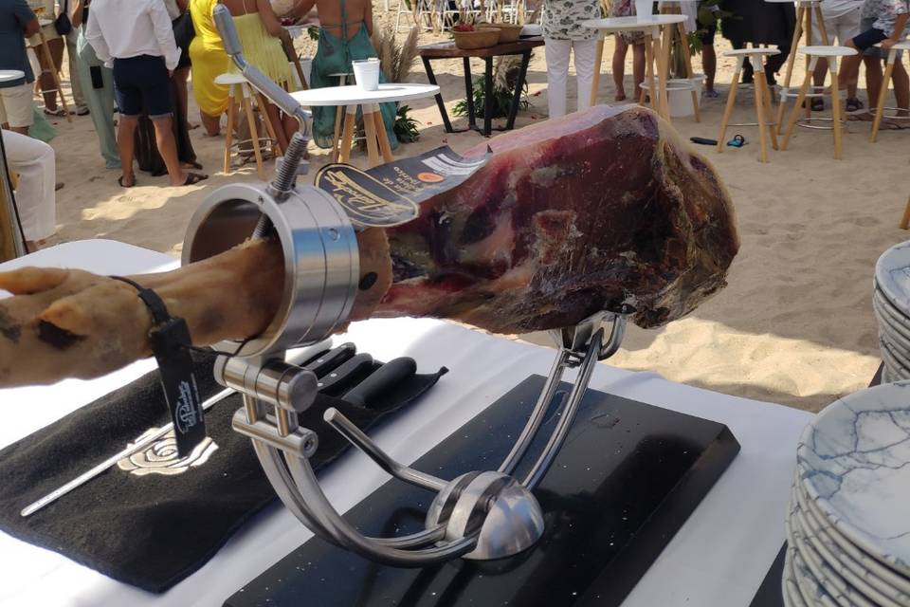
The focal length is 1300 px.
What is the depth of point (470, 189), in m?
1.28
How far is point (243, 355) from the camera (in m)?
1.15
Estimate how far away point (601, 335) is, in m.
1.51
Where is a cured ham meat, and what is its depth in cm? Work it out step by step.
Location: (568, 229)
Endpoints: (394, 266), (727, 194)
Size in pixels = sqrt((727 - 394)^2 + (266 - 194)^2) = 341 px
True size ≈ 35.2 cm
Distance from the camera = focal length * true size / size in pixels = 1300 * 35.2 / 341 = 134.2 cm
